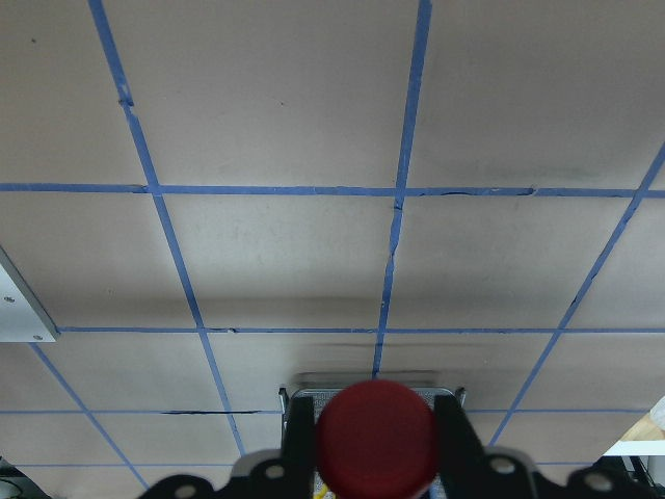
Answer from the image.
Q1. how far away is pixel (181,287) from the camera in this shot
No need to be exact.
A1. Around 0.57 m.

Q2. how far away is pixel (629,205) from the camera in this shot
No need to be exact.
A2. Around 0.48 m.

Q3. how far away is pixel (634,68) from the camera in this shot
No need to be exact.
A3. Around 0.38 m.

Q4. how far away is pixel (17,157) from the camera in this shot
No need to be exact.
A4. Around 0.44 m.

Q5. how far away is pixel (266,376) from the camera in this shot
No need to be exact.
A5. Around 0.72 m.

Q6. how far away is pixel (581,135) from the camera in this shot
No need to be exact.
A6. Around 0.43 m.

